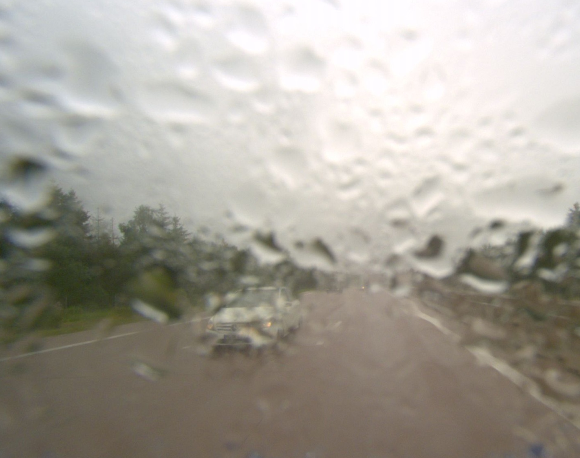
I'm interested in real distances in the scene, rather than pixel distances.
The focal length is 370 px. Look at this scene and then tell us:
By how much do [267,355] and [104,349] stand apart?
569 cm

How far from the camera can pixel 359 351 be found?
27.6ft

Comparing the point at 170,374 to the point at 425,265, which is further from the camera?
the point at 170,374

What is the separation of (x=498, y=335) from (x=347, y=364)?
4.21m

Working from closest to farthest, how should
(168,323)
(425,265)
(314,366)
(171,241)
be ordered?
(425,265) → (314,366) → (168,323) → (171,241)

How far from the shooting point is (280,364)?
7.84 metres

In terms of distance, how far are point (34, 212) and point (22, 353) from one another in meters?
30.5

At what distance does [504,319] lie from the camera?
26.8 feet

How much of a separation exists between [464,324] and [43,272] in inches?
1338

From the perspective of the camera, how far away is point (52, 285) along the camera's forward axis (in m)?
34.3

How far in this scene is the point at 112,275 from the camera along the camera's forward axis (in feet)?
147

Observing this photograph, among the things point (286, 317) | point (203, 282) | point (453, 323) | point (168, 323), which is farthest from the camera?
point (203, 282)

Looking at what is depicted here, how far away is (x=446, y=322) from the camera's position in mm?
13235

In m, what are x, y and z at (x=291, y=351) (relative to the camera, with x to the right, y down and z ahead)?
(0.07, 3.15, 9.46)

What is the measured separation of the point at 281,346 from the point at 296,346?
42.2 inches

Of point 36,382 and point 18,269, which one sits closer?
point 36,382

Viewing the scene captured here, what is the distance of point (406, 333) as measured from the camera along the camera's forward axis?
11.1 metres

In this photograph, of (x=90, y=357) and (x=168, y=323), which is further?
(x=168, y=323)

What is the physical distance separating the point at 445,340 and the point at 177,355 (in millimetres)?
6993

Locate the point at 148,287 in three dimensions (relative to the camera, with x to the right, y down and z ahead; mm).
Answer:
(-14746, 6719, 44806)

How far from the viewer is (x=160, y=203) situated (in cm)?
5196

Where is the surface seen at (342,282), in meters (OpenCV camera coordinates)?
(9.89, 9.75, 66.44)

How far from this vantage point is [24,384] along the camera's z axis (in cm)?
792
